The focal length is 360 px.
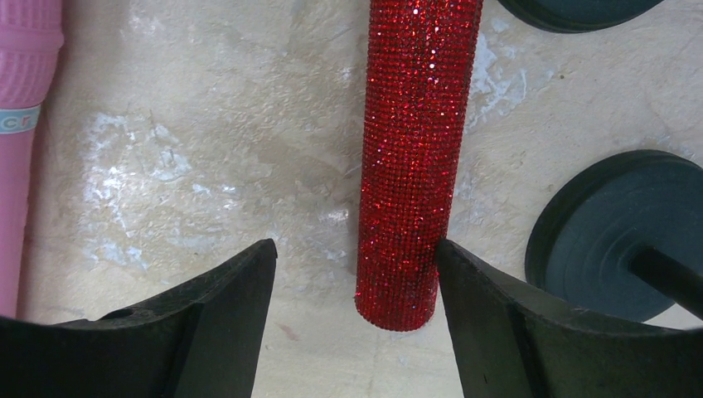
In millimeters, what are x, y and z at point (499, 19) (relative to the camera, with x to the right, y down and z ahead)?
(60, -79, 153)

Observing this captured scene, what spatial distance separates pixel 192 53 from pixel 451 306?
0.139m

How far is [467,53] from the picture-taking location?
4.78 inches

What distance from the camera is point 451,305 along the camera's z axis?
12.8 cm

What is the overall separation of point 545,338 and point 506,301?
17mm

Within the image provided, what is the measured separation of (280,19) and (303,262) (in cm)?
11.2

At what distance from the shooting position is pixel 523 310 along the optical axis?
0.254ft

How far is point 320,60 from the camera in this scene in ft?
0.490

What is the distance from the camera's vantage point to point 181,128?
5.98 inches

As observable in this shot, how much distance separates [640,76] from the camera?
171 mm

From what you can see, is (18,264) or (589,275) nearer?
(18,264)

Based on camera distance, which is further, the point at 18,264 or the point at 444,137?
the point at 18,264

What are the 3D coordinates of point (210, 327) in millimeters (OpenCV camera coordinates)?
(-36, 30, 87)

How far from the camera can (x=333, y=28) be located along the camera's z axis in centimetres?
14.5

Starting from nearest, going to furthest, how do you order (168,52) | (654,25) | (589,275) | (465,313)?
1. (465,313)
2. (168,52)
3. (654,25)
4. (589,275)

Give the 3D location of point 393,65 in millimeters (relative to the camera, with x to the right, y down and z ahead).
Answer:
(12, -46, 120)

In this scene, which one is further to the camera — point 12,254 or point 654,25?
point 654,25

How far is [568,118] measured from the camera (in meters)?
0.175

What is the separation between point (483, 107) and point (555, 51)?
40 millimetres

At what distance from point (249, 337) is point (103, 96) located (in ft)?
0.369

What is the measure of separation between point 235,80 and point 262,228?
0.224ft

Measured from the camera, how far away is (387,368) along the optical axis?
0.222 meters

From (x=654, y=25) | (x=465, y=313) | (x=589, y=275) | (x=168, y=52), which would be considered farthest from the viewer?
(x=589, y=275)
